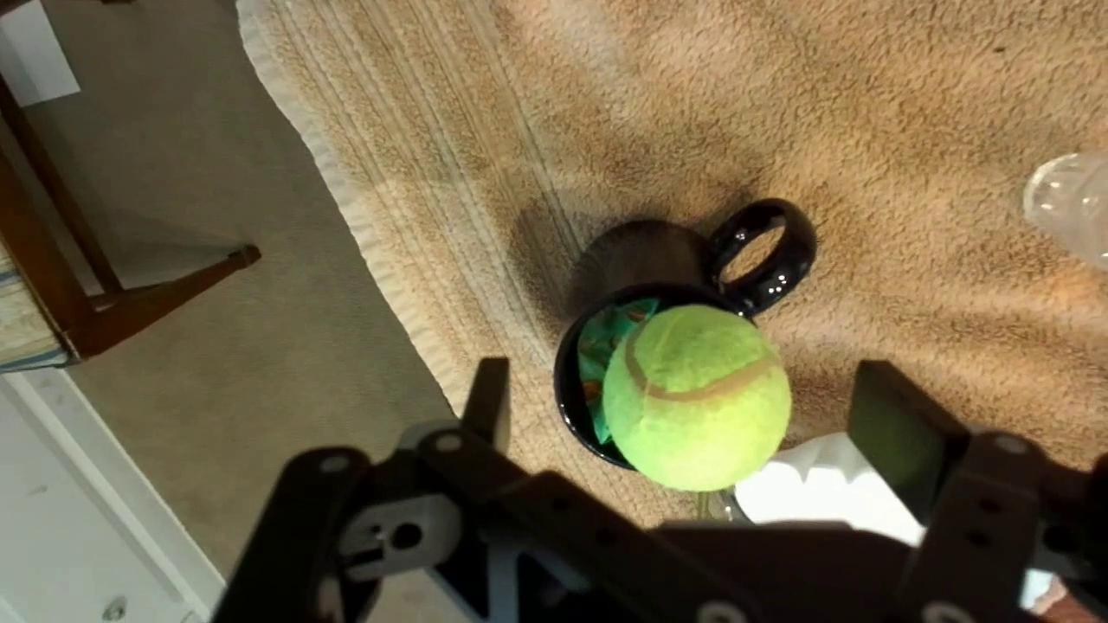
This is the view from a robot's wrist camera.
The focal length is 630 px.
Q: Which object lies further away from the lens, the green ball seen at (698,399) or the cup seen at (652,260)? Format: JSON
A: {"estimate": "cup"}
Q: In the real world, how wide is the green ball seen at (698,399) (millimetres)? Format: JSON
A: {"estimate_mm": 60}
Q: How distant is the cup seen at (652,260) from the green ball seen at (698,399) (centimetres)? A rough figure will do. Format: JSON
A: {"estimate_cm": 8}
